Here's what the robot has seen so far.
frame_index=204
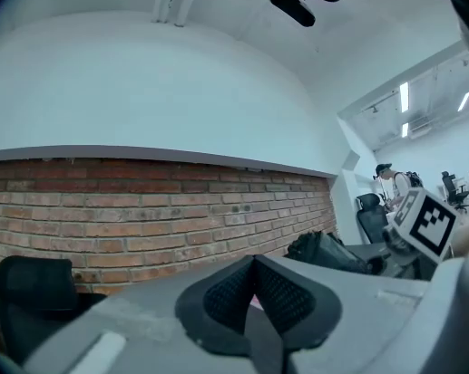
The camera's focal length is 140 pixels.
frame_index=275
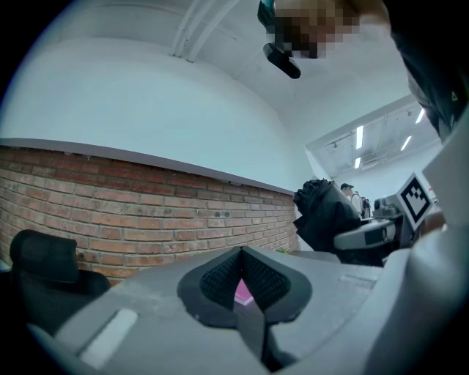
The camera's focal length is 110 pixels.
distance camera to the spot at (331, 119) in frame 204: 46 inches.
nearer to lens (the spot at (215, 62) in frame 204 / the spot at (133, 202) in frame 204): The spot at (133, 202) in frame 204.
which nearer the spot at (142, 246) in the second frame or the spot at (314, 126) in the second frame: The spot at (142, 246) in the second frame.
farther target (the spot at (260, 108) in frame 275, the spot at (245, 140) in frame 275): The spot at (260, 108) in frame 275.
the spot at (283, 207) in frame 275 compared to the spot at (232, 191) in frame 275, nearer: The spot at (232, 191) in frame 275.
